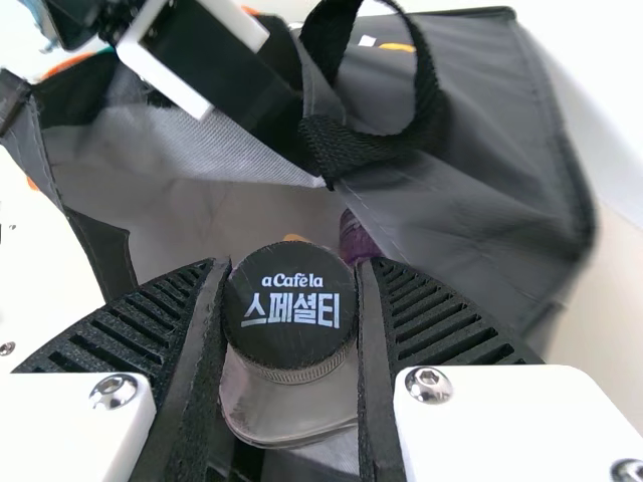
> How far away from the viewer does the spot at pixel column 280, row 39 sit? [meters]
approx. 0.148 meters
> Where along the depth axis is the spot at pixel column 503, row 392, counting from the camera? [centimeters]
approx. 6.2 centimeters
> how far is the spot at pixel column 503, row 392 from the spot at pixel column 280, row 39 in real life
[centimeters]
approx. 13.9 centimeters
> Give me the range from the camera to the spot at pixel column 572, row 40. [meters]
approx. 0.330 meters
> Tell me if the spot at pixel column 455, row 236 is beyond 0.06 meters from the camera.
yes
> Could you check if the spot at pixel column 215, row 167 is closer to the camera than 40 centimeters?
yes
